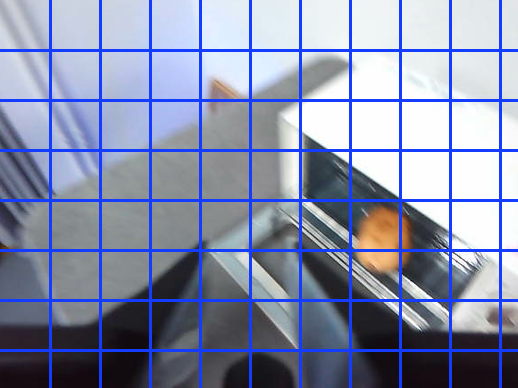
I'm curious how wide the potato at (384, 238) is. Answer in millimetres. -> Roughly 62 mm
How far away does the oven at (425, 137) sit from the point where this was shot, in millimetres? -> Roughly 501 mm
